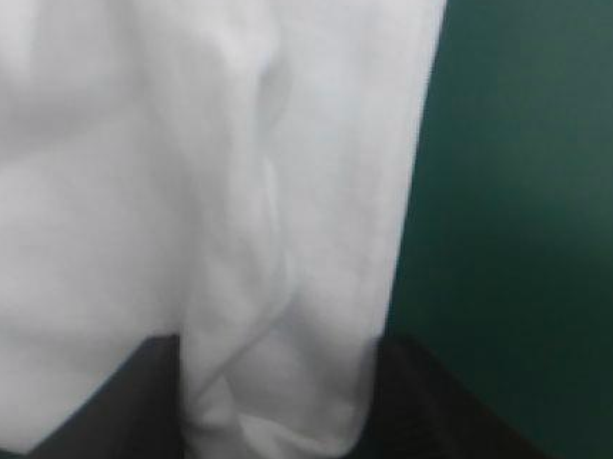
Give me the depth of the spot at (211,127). Seen from the camera, the spot at (211,127) lies at a depth of 10.7 cm.
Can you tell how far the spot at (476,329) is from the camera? The spot at (476,329) lies at roughly 12.2 cm from the camera.
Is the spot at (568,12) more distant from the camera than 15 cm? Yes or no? no
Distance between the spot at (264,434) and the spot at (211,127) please Taking depth into account, the spot at (264,434) and the spot at (211,127) are 5.6 cm apart.
